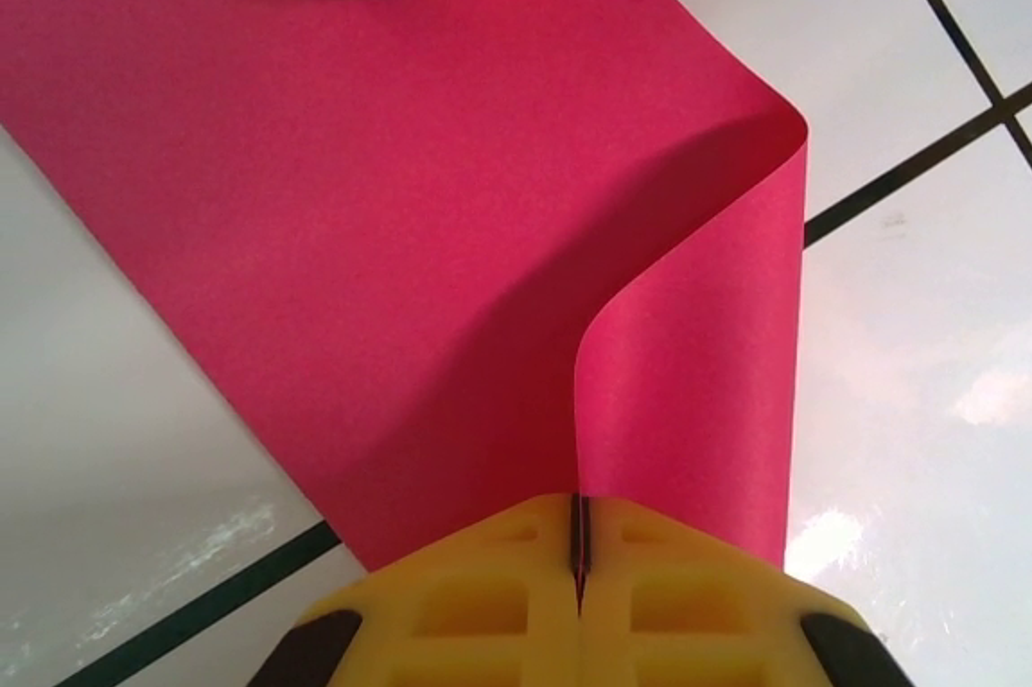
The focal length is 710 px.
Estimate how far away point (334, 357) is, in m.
0.100
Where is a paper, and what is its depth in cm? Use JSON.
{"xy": [492, 173], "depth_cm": 11.2}
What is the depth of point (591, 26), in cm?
12.3
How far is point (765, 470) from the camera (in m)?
0.109
